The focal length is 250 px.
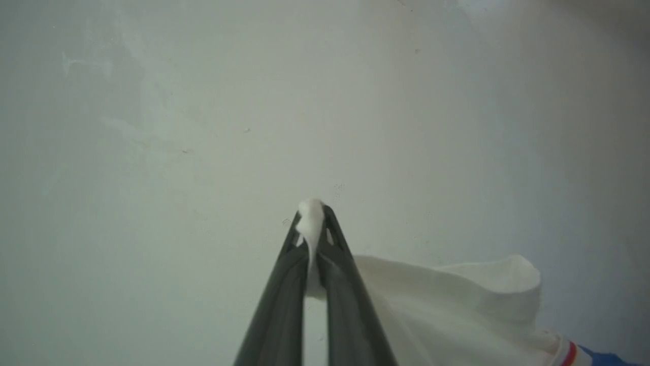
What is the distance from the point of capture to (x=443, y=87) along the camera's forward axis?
352mm

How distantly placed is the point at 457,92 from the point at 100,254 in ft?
1.888

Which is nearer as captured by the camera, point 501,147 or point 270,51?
point 501,147

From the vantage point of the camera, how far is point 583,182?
1.279 ft

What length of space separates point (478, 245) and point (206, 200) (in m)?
0.430

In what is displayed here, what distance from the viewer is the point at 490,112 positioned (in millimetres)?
345

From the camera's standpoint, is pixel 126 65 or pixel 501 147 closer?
pixel 501 147

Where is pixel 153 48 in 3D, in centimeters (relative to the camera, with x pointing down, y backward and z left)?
(-21.4, -40.7, 28.3)

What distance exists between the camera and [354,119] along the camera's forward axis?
1.181 feet

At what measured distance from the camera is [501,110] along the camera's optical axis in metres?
0.345

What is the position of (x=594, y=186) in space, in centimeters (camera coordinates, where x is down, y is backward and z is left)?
(1.7, -39.0, -44.7)

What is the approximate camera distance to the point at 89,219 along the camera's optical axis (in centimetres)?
37.1

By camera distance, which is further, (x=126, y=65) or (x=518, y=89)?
(x=126, y=65)

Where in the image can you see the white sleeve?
(447, 305)

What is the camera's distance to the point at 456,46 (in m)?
0.369

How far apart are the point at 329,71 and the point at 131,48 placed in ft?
1.119

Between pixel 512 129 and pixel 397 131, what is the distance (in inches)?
6.28

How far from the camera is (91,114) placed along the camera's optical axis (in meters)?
0.390
